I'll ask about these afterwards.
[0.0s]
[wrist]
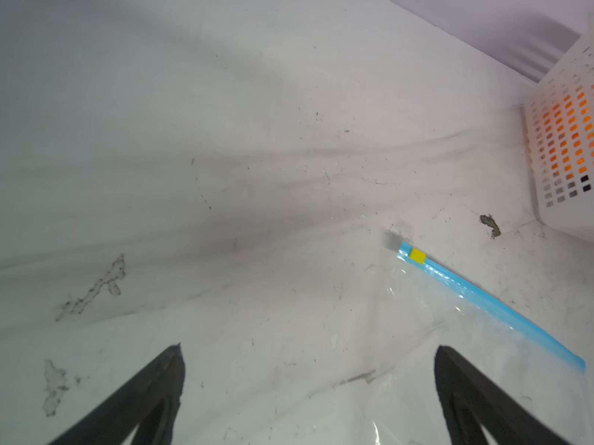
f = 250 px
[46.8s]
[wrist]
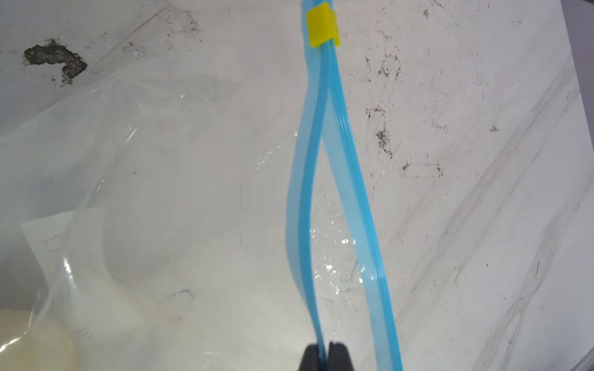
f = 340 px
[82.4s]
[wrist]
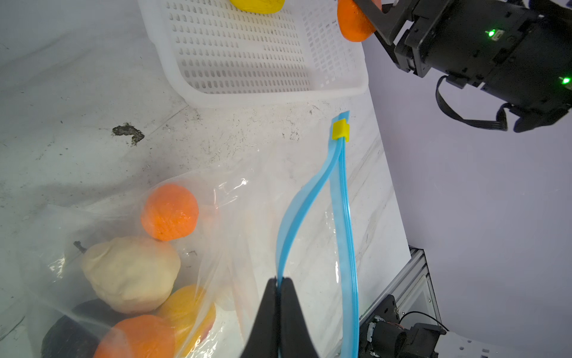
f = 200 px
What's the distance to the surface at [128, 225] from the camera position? ~24.1cm.
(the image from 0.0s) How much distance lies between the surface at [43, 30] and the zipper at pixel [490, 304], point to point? ~45.7cm.
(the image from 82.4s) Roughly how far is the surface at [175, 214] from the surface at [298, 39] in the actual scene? ~40.7cm.
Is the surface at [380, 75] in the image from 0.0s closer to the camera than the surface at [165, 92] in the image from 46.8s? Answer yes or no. No.
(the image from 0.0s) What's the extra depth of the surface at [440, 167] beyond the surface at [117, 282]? ~10.3cm.
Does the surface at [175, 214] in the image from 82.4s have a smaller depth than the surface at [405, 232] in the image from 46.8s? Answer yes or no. Yes.
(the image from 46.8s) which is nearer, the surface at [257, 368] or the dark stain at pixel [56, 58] The dark stain at pixel [56, 58].
